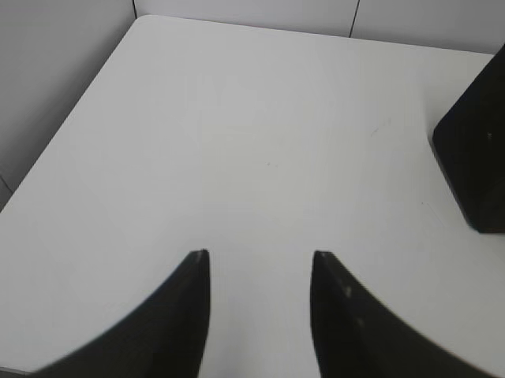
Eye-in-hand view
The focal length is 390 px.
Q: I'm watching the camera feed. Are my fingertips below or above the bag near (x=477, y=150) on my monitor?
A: The fingertips appear below the bag near (x=477, y=150) in the 2D image.
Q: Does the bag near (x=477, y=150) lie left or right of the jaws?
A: Right, as far as I can tell.
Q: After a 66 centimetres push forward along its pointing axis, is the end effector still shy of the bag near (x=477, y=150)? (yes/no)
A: No.
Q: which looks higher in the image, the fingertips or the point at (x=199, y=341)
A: The fingertips are higher in the image.
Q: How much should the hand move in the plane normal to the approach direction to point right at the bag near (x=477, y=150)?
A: It's 22.9 centimetres right and 4.4 centimetres down in the gripper's frame.
